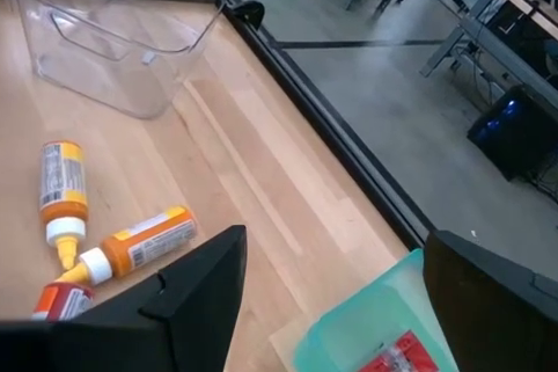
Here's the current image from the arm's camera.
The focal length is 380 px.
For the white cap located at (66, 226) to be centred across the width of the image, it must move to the right.
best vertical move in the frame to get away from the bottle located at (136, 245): up
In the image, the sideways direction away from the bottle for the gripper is right.
